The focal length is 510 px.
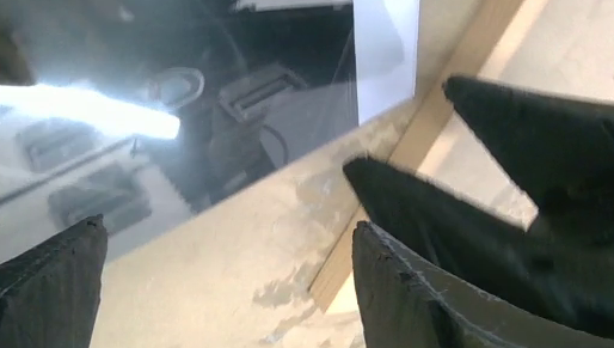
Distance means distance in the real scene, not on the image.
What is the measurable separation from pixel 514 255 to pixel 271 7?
122 mm

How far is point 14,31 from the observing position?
14.5cm

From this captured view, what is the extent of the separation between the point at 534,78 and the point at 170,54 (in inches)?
10.75

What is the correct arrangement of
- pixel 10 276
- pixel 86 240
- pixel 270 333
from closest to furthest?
1. pixel 10 276
2. pixel 86 240
3. pixel 270 333

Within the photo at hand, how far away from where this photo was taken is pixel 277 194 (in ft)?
0.893

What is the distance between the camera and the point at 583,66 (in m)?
0.393

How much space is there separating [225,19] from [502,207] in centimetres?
34.8

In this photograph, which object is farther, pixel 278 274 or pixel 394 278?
pixel 278 274

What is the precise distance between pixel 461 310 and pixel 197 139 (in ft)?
0.485

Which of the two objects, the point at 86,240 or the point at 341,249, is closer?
the point at 86,240

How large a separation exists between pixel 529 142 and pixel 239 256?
159 mm

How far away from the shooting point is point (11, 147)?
0.545ft

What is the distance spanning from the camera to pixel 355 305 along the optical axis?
355mm

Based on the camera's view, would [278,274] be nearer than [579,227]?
No

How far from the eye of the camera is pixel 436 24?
261 mm

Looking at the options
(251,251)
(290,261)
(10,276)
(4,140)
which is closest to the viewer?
(10,276)

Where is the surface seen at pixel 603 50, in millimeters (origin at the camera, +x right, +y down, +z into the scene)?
(220, -92, 397)

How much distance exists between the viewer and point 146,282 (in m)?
0.254

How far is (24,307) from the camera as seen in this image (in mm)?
90

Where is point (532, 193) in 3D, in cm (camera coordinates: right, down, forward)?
(11.1, 0.9, 26.6)

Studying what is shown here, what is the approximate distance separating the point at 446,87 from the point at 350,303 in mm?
160

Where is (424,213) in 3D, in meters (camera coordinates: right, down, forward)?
(0.042, 0.014, 0.193)

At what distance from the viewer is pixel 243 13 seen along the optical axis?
7.43 inches
